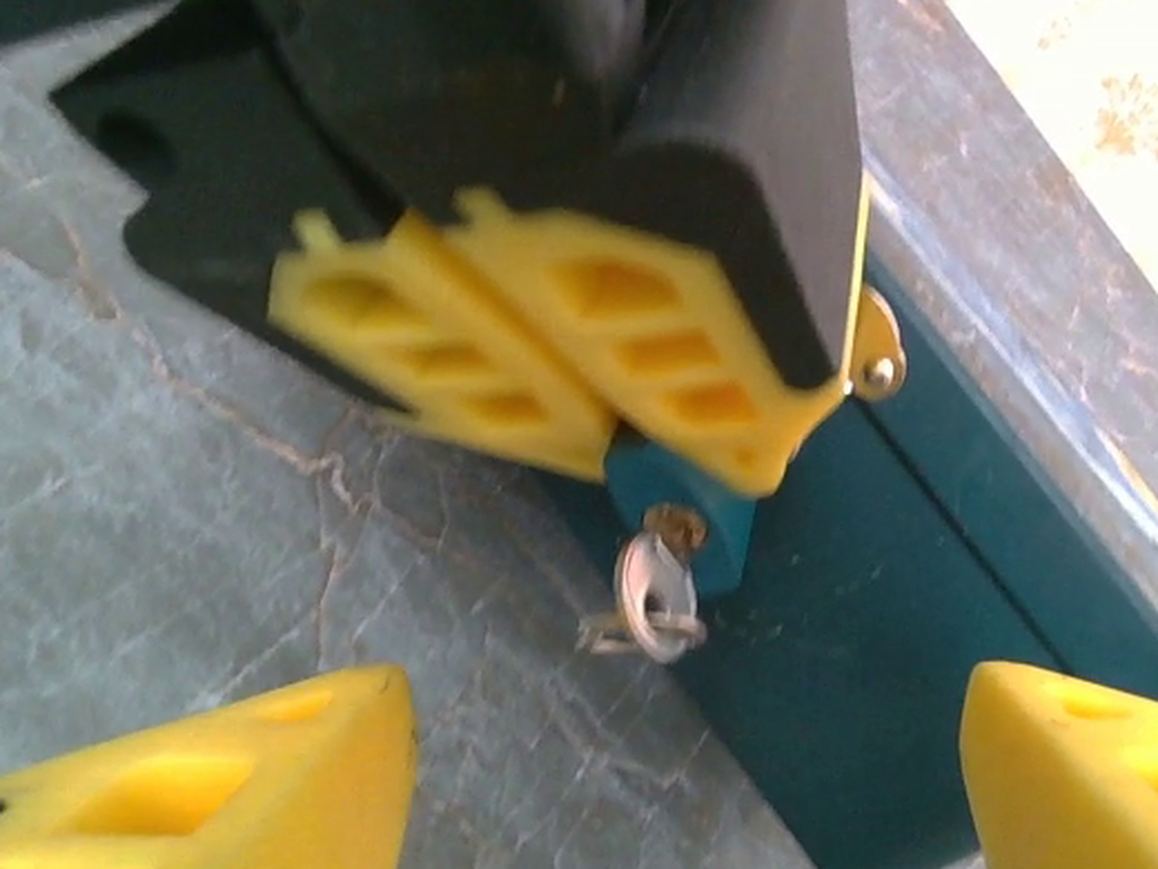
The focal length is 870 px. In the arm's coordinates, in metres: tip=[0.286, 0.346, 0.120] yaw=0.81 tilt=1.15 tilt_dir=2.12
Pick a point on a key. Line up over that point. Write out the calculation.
Key: pixel (651, 604)
Spot straight below the gripper: (417, 835)
Gap right in the picture ≈ -0.004 m
Gap up in the picture ≈ 0.011 m
Picture right, in the arm's axes = (cos(yaw), sin(yaw)) = (cos(0.81), sin(0.81)) = (0.689, 0.724)
Picture up, in the arm's axes = (-sin(yaw), cos(yaw)) = (-0.724, 0.689)
Move = gap right * picture right + gap up * picture up = -0.004 * (0.689, 0.724) + 0.011 * (-0.724, 0.689) = (-0.011, 0.005) m
New position = tip + move = (0.286, 0.346) + (-0.011, 0.005) = (0.275, 0.351) m
Length of the move = sqrt((-0.011)^2 + 0.005^2) = 0.012 m
Lined up already (within 0.02 m)? 0.012 < 0.02, so yes
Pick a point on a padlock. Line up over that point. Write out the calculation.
Padlock: pixel (682, 504)
Spot straight below the gripper: (417, 835)
Gap right in the picture ≈ -0.003 m
Gap up in the picture ≈ 0.023 m
Picture right, in the arm's axes = (cos(yaw), sin(yaw)) = (cos(0.81), sin(0.81)) = (0.689, 0.724)
Picture up, in the arm's axes = (-sin(yaw), cos(yaw)) = (-0.724, 0.689)
Move = gap right * picture right + gap up * picture up = -0.003 * (0.689, 0.724) + 0.023 * (-0.724, 0.689) = (-0.019, 0.014) m
New position = tip + move = (0.286, 0.346) + (-0.019, 0.014) = (0.267, 0.360) m
Length of the move = sqrt((-0.019)^2 + 0.014^2) = 0.024 m
Lined up already (within 0.02 m)? 0.024 >= 0.02, so no
